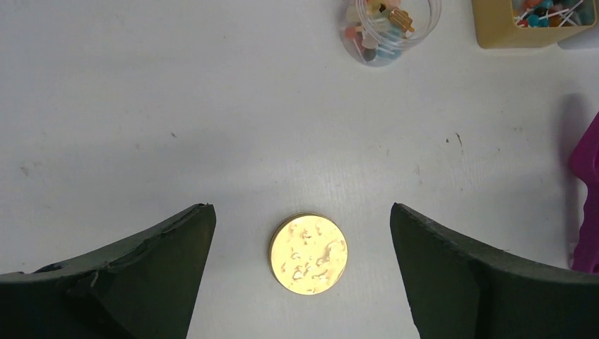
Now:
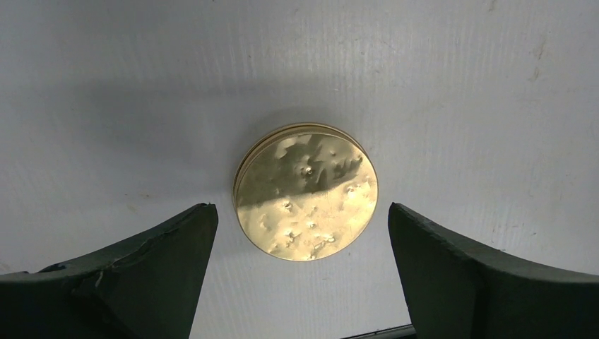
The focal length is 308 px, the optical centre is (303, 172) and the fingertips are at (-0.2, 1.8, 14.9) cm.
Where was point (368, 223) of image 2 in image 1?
[345, 267]
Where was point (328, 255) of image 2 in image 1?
[323, 289]
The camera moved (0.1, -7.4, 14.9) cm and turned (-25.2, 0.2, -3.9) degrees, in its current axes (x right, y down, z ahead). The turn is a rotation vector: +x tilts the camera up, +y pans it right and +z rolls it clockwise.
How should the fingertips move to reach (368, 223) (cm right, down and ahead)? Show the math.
In image 1: (345, 267)
Lens distortion: small
Corrected for the turn = (345, 267) rotated by (25.2, -0.2, 3.9) degrees = (341, 131)
Disparity in y = 131 - 223 = -92 px
Pixels from centre = 131 - 172 = -41 px
Depth = (focal length × move down - pixels from centre × move ahead) / disparity = (308 × (-7.4) - (-41) × 14.9) / (-92) = (-2279.2 - (-610.9)) / (-92) = -1668.3 / (-92) = 18.1 cm
Right of the camera = (x - centre x) × depth / focal length = (368 - 303) × 18.1 / 308 = 3.8 cm
Down from the camera = (y - centre y) × depth / focal length = (223 - 172) × 18.1 / 308 = 3.0 cm
Offset = (right, down, depth) - fingertips = (3.8, 3.0, 18.1) - (-0.2, 1.8, 14.9) = (4.0, 1.2, 3.2) cm
Would the fingertips close on that exact spot? no
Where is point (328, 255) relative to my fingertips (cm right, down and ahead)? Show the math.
In image 1: (323, 289)
Lens distortion: small
Corrected for the turn = (323, 289) rotated by (25.2, -0.2, 3.9) degrees = (318, 149)
Disparity in y = 149 - 255 = -106 px
Pixels from centre = 149 - 172 = -23 px
Depth = (focal length × move down - pixels from centre × move ahead) / disparity = (308 × (-7.4) - (-23) × 14.9) / (-106) = (-2279.2 - (-342.7)) / (-106) = -1936.5 / (-106) = 18.3 cm
Right of the camera = (x - centre x) × depth / focal length = (328 - 303) × 18.3 / 308 = 1.5 cm
Down from the camera = (y - centre y) × depth / focal length = (255 - 172) × 18.3 / 308 = 4.9 cm
Offset = (right, down, depth) - fingertips = (1.5, 4.9, 18.3) - (-0.2, 1.8, 14.9) = (1.7, 3.1, 3.4) cm
Would the fingertips close on that exact spot? no
